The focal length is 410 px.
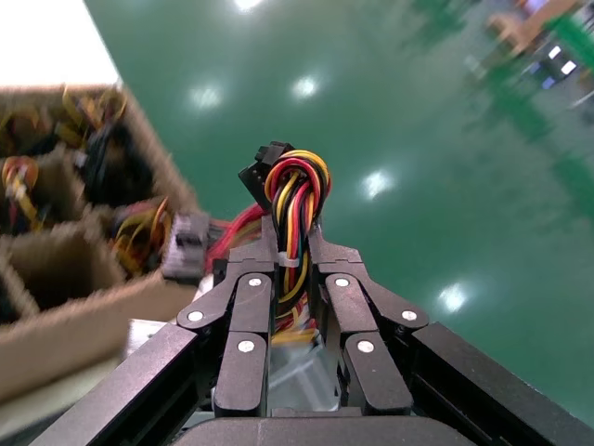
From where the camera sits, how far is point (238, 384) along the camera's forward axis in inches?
3.03

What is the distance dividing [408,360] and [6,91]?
49.7 cm

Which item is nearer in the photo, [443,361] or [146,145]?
[443,361]

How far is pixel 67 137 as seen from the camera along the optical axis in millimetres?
444

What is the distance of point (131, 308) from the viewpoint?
0.391 meters

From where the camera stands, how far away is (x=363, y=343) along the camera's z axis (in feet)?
0.297

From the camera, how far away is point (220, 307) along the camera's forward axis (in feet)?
0.339

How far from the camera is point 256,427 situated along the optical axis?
0.063 m

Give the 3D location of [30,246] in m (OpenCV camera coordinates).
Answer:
(-0.260, 0.023, 0.373)

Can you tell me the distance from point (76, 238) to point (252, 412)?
39.5 centimetres

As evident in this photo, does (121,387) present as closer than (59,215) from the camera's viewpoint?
Yes

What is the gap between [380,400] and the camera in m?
0.076

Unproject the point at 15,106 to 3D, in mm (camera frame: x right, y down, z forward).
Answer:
(-314, -130, 424)

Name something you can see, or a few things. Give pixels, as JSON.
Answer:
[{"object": "red-yellow-black wires", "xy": [297, 199]}]

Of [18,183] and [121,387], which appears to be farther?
[18,183]

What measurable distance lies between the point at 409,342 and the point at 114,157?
43.4 cm

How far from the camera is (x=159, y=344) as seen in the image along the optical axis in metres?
0.088

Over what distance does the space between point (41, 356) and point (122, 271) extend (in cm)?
10.3
